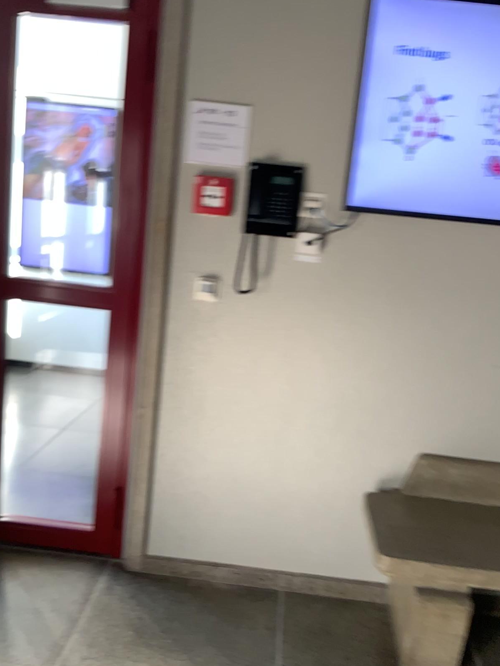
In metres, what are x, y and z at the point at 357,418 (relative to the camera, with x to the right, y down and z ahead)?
(0.41, 0.32, 2.54)

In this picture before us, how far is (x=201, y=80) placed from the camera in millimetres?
2372

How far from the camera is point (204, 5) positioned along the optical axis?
7.63 ft

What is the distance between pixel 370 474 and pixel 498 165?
122 cm

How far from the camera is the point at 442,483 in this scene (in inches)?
98.0

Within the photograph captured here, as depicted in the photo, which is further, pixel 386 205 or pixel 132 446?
pixel 132 446

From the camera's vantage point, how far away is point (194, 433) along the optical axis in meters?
2.60

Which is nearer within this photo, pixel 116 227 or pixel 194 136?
pixel 194 136

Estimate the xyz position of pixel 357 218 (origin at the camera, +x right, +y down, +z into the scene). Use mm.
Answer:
(387, -413, 2416)

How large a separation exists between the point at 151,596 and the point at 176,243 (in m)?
1.32

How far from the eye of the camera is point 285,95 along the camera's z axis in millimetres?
2360

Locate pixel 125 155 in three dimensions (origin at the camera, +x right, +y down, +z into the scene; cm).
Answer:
(-46, -66, 250)

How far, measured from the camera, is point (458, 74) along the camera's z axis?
2.25 metres

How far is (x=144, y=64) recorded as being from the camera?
241 cm

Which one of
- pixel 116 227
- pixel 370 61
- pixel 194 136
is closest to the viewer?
pixel 370 61

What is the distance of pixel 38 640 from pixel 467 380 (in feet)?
5.67

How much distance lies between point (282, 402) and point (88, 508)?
1.15m

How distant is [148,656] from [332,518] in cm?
85

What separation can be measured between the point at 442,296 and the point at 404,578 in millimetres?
987

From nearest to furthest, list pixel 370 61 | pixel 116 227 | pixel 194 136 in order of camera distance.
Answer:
pixel 370 61
pixel 194 136
pixel 116 227

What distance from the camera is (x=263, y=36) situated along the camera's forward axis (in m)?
2.33

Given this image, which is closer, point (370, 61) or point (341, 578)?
point (370, 61)

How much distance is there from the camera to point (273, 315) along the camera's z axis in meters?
2.50
